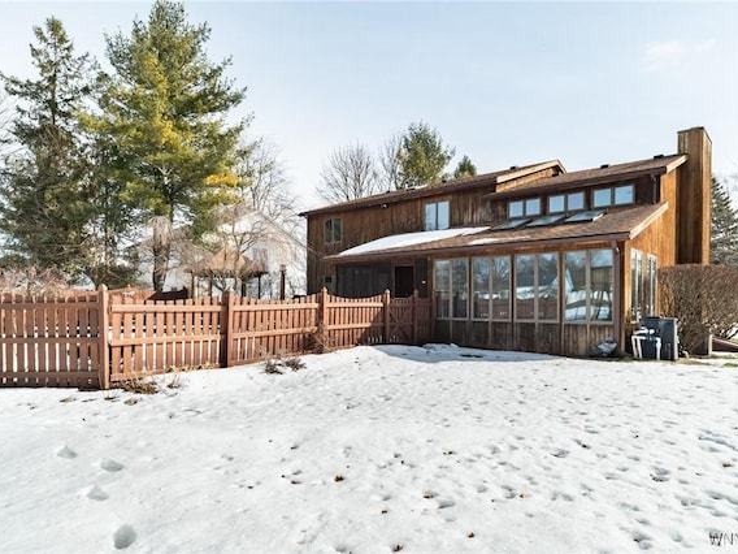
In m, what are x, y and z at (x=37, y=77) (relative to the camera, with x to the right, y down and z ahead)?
(-16.12, -9.69, 21.18)

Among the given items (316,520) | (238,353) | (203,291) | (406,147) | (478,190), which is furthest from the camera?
(406,147)

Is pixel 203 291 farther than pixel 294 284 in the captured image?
No

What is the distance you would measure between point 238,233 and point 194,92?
7.37 m

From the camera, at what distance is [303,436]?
4657 millimetres

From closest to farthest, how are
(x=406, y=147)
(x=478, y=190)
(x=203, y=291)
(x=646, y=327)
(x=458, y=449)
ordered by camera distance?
(x=458, y=449)
(x=646, y=327)
(x=478, y=190)
(x=203, y=291)
(x=406, y=147)

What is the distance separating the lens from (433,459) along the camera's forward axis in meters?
4.00

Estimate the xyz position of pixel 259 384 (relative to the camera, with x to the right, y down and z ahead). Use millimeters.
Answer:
(-1849, 1803, 7348)

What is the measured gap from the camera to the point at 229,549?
262cm

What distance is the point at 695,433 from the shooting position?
15.4 ft

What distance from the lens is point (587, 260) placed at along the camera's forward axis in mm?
11203

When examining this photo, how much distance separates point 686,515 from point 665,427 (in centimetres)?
231

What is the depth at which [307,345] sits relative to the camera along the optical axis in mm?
10047

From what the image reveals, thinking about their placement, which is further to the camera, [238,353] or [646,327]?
[646,327]

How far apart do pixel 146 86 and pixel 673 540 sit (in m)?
23.5

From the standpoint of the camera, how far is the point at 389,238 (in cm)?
1925

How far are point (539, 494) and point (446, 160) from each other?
3561 centimetres

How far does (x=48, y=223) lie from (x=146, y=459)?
20796 millimetres

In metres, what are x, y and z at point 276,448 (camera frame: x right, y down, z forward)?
(-0.92, 1.69, 4.32)

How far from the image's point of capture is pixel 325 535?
9.11 ft

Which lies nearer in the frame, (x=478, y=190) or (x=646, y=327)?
(x=646, y=327)

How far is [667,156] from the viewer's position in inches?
616

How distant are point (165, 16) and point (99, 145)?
7517 millimetres
